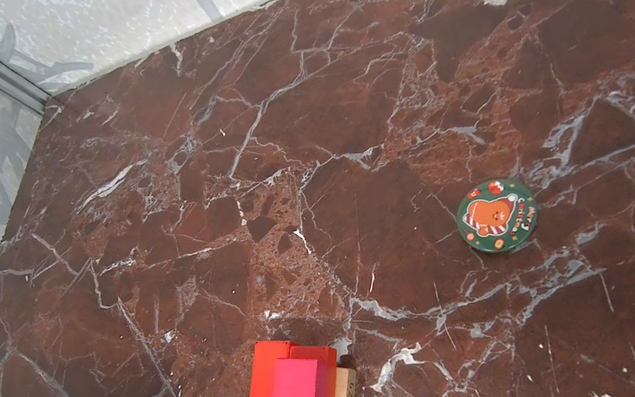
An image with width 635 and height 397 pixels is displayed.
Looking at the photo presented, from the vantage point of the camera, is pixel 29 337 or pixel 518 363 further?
pixel 29 337

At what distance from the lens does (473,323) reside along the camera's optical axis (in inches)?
9.37

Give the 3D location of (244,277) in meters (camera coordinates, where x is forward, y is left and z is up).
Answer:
(0.342, 0.064, -0.066)

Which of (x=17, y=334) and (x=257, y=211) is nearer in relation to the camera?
(x=257, y=211)

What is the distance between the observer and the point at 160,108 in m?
0.51

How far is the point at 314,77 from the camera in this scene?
15.75 inches

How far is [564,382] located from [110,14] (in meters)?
0.65

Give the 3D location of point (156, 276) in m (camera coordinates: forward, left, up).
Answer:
(0.395, 0.162, -0.076)

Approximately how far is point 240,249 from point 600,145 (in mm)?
283

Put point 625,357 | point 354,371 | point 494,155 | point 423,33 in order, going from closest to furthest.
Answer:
point 625,357 < point 354,371 < point 494,155 < point 423,33

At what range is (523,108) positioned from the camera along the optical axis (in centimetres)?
28.4

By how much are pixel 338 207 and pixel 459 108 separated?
0.388 feet

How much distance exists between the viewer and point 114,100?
0.57m

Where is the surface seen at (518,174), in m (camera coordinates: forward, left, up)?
(0.265, -0.137, 0.014)

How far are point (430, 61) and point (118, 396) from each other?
1.304ft

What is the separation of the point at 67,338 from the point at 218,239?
0.21 meters

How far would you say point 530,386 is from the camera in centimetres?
21.0

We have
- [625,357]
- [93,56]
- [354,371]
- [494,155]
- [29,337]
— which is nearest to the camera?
[625,357]

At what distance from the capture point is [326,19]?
1.398 feet

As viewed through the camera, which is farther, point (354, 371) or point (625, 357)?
point (354, 371)

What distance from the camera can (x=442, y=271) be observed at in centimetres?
26.2

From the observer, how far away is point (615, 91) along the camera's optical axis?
0.26 meters

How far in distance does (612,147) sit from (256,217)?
27.3cm
